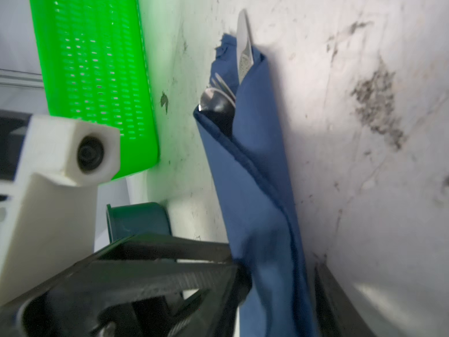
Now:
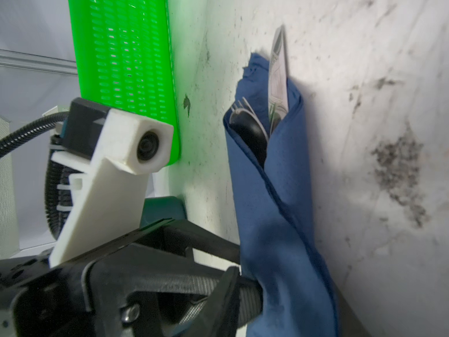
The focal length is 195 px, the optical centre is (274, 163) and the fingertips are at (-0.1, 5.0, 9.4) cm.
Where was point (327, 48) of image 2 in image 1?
[303, 8]
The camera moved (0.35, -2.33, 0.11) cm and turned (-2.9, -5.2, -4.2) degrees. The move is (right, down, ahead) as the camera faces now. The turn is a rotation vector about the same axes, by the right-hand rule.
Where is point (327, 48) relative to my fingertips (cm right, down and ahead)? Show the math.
In image 1: (303, 8)
Lens distortion: small
Without the rotation = (303, 8) rotated by (2.9, 5.2, 4.2) degrees = (336, -9)
Shift in y = -9 - 48 = -57 px
Pixels from centre = -9 - 163 = -172 px
Depth = (focal length * move down - pixels from centre * move ahead) / shift = (195 * (-2.33) - (-172) * 0.11) / (-57) = (-454.35 - (-18.92)) / (-57) = -435.43 / (-57) = 7.6 cm
Right of the camera ≈ 2.1 cm
Down from the camera ≈ -4.2 cm
Offset = (right, down, depth) - fingertips = (2.1, -4.2, 7.6) - (-0.1, 5.0, 9.4) = (2.2, -9.2, -1.8) cm
Is that point where the fingertips would close? no
